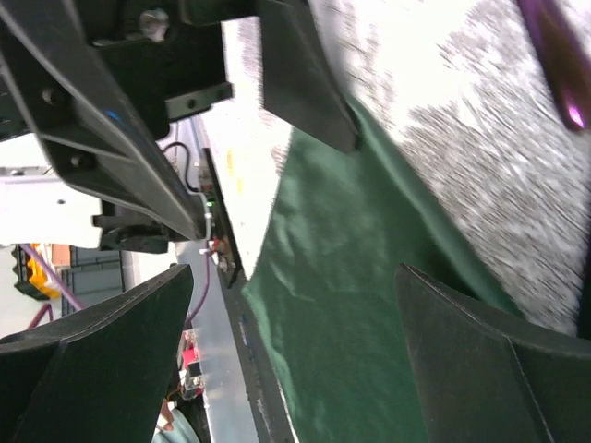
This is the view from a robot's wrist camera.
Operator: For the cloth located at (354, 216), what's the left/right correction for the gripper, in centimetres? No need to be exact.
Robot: 3 right
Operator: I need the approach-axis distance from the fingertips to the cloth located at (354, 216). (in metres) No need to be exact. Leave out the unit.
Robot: 0.05
